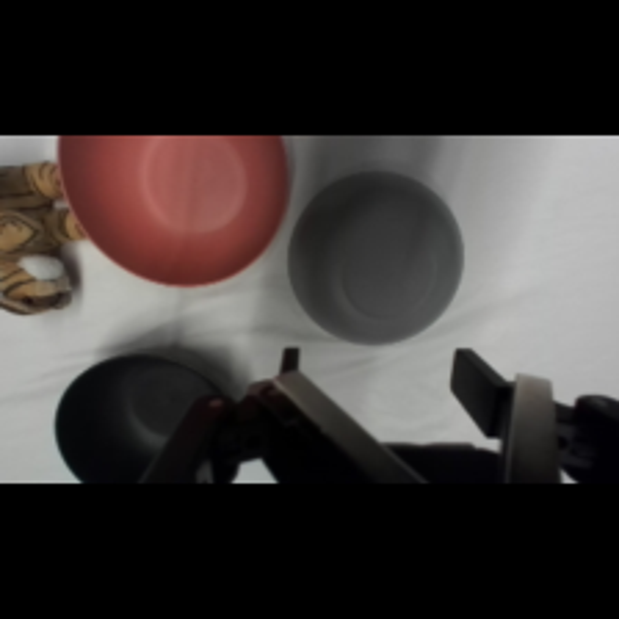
The distance from the camera to the grey bowl at pixel <374, 255> is 27.6 cm.
Behind the point at <4, 302>, at a greater camera distance, sits the point at <570, 313>, by 8.7 cm.
Along the camera's viewing axis, the point at <479, 308> is 36.3 cm out.
Looking at the point at <374, 424> and the point at <335, 297>, the camera sits closer to the point at <335, 297>.
The point at <310, 225> lies at roughly 30.0 cm from the camera.
The point at <341, 385> has a depth from the camera of 37.7 cm.
As the crow flies, the point at <479, 308> to the grey bowl at pixel <374, 255> is 16.3 cm.
